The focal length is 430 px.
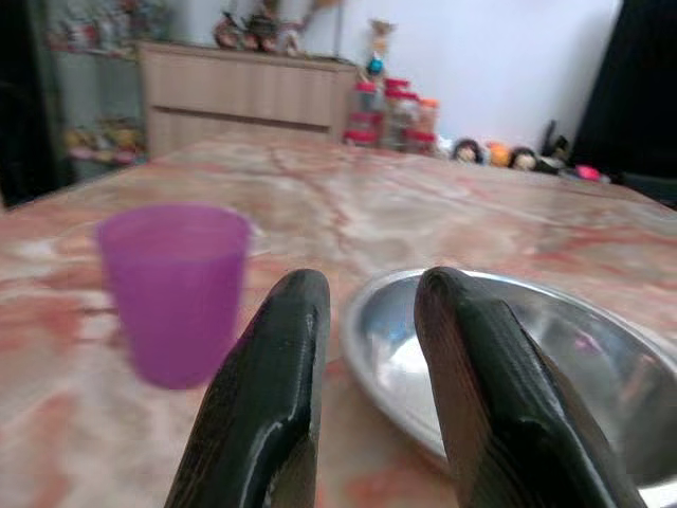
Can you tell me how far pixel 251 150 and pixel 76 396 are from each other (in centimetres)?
64.5

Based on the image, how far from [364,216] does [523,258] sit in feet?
0.618

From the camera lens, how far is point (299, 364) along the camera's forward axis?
0.063 metres

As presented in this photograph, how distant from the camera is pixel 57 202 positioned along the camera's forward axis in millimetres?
464

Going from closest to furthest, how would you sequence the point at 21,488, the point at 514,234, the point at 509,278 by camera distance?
the point at 21,488
the point at 509,278
the point at 514,234

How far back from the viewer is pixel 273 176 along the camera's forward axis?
65.9 cm

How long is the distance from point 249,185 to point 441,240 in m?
0.279

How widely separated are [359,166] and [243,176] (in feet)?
0.757

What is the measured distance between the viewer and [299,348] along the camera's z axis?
6.6 centimetres

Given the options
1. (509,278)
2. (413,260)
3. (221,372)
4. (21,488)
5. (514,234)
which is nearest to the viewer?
(221,372)

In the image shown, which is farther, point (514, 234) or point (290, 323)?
point (514, 234)

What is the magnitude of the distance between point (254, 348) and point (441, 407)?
38mm

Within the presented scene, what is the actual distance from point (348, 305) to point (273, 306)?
0.169m

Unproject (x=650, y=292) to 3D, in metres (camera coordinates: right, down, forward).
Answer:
(0.302, 0.037, 0.421)

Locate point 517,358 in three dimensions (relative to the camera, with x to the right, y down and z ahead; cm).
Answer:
(2.6, 1.5, 6.3)

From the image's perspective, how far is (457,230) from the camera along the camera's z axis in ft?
1.723

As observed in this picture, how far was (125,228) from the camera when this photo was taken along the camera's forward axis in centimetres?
22.3

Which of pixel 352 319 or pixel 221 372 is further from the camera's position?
pixel 352 319

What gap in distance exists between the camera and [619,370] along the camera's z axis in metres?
0.237

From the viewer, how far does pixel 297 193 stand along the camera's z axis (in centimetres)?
59.1

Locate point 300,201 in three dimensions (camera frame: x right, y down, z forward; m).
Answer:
(-0.054, -0.069, 0.557)

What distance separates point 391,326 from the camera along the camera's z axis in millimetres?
267

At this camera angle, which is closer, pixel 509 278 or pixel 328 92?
pixel 509 278
